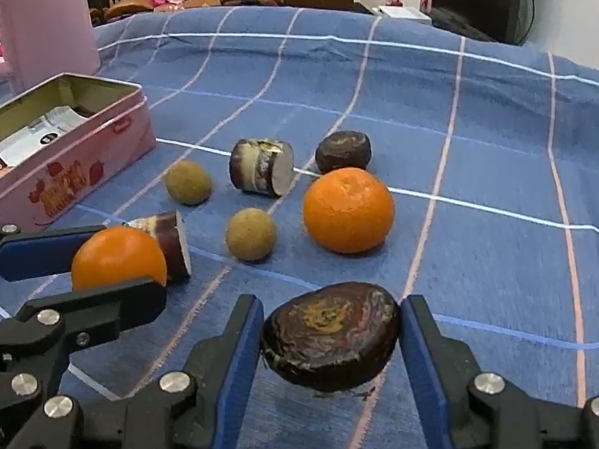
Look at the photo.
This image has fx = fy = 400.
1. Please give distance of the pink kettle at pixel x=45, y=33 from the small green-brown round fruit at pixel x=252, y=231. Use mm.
424 mm
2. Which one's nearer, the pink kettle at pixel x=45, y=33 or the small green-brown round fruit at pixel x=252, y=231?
the small green-brown round fruit
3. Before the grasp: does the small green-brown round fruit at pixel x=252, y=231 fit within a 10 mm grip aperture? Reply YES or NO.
NO
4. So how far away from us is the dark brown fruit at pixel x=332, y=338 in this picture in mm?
106 mm
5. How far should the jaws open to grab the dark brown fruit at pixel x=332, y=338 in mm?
40 mm
